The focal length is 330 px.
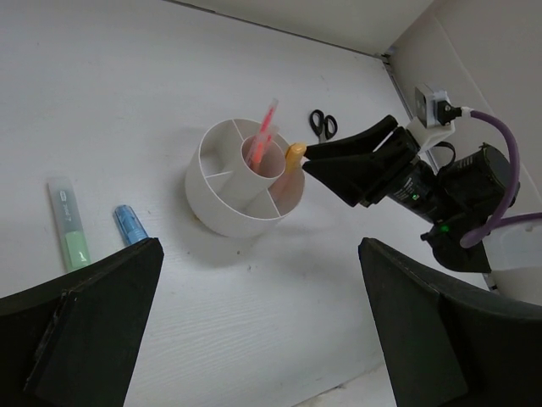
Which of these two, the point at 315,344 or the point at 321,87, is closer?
the point at 315,344

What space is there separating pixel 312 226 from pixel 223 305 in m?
0.201

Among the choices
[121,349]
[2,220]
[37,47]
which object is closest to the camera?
[121,349]

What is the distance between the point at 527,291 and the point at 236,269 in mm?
671

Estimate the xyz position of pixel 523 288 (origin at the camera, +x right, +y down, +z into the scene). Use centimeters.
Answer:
(55.4, 17.8, 72.5)

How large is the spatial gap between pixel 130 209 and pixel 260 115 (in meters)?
0.294

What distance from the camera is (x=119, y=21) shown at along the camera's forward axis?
0.532 m

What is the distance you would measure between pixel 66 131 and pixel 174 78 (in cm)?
19.4

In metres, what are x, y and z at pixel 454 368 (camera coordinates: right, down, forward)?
(0.040, 0.036, 0.073)

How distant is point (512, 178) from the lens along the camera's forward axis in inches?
13.65

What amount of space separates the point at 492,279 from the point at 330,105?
21.81 inches

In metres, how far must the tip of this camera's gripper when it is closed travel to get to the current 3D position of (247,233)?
0.283

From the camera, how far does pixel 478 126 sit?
783 mm

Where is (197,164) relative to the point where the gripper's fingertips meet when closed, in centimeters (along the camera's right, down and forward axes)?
(-8.1, -6.7, 23.2)

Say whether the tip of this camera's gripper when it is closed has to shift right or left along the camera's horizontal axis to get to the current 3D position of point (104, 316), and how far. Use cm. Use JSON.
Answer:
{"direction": "left", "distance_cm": 4.5}

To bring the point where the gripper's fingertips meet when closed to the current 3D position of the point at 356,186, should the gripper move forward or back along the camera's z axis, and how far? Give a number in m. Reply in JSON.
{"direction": "forward", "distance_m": 0.253}

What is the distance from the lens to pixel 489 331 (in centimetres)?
6.1

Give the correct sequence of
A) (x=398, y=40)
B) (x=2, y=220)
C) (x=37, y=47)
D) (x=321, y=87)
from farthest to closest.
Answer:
(x=398, y=40) > (x=321, y=87) > (x=37, y=47) > (x=2, y=220)

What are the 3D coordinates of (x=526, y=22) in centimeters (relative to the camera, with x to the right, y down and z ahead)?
(53.0, -38.9, 69.0)

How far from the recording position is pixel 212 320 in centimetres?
40.8

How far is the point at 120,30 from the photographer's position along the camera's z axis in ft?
1.725

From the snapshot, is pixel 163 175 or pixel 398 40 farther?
pixel 398 40

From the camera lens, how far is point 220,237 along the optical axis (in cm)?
46.0

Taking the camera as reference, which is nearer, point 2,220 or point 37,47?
point 2,220

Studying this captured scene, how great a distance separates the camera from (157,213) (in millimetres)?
430

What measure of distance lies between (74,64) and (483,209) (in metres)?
0.567

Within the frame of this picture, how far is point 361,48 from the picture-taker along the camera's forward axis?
0.891m
